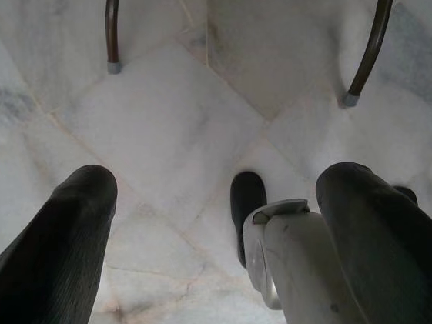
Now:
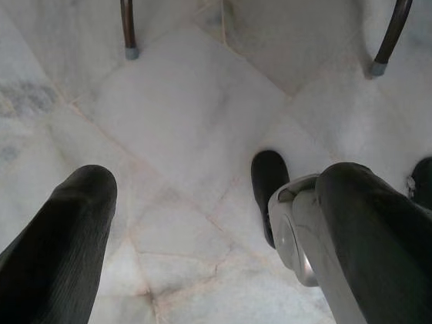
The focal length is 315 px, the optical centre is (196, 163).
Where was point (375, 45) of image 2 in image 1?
[349, 76]
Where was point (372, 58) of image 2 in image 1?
[346, 89]
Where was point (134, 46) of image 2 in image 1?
[117, 61]
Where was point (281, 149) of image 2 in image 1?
[259, 172]
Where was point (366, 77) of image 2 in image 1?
[339, 107]
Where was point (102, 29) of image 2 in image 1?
[86, 41]
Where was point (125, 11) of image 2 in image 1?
[110, 27]
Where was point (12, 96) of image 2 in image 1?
out of view
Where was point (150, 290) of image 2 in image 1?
[120, 307]
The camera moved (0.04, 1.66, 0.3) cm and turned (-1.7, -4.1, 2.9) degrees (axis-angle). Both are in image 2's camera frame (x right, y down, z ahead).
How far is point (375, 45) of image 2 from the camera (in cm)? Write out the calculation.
Same point in image 1: (349, 76)
Lens distortion: small
With the camera's turn undone = (349, 76) rotated by (1.7, 4.1, -2.9) degrees = (374, 54)
Parallax in y = 54 - 45 = 9 px, too small to triangulate
Depth by eye ~ 55.6 cm
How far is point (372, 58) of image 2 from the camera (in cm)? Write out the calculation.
Same point in image 1: (346, 89)
Lens distortion: small
With the camera's turn undone = (346, 89) rotated by (1.7, 4.1, -2.9) degrees = (372, 68)
Parallax in y = 68 - 58 = 10 px
Pixels from centre = 68 - 163 = -95 px
Depth = (focal length * move down - pixels from centre * move ahead) / parallax = (315 * 1.66 - (-95) * 0.3) / 10 = (522.9 - (-28.5)) / 10 = 551.4 / 10 = 55.1 cm
